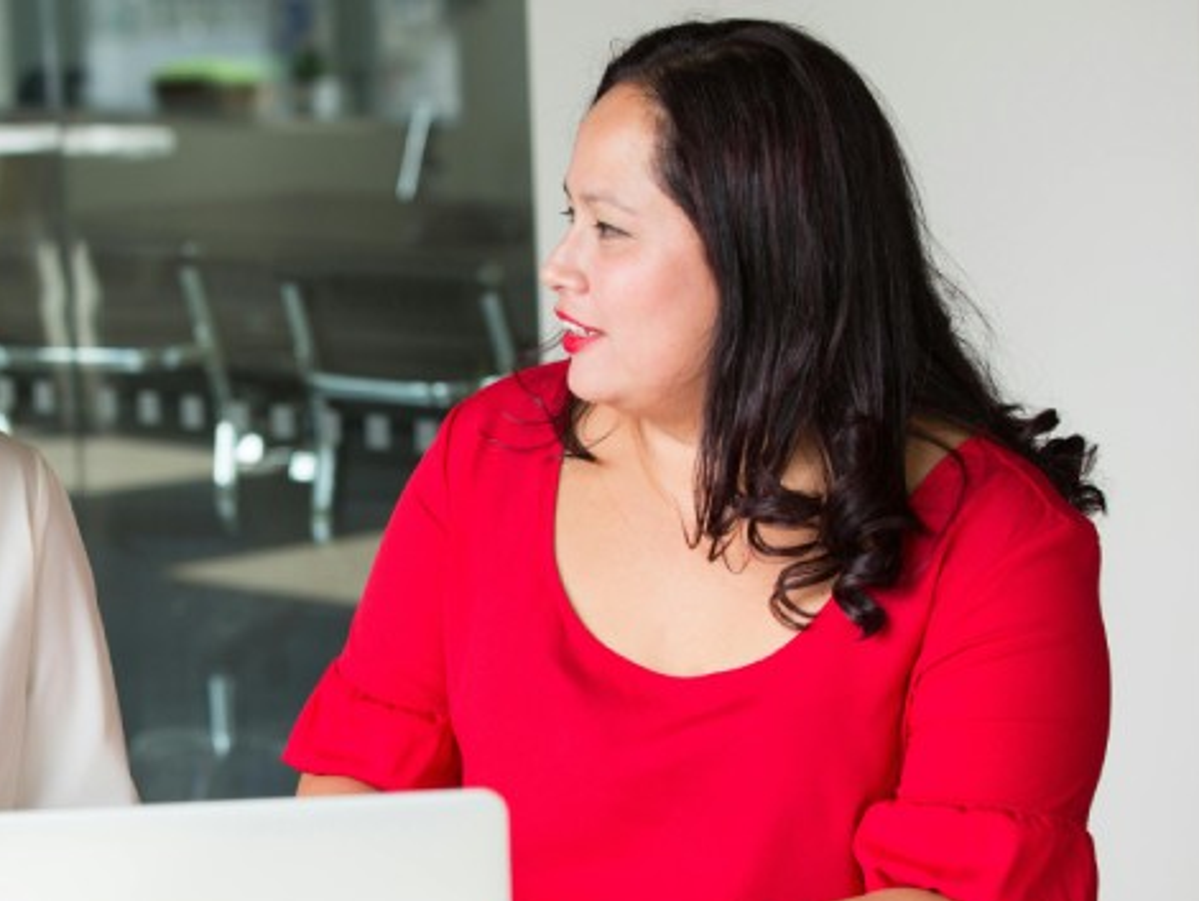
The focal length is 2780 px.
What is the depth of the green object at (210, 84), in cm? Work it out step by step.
Edges: (148, 86), (269, 86)
Actual size ≈ 22.1 cm
Size in the image = 269 - 148 = 121 px
Distance from the camera = focal length · actual size / size in the image = 2780 · 22.1 / 121 = 507.8 cm
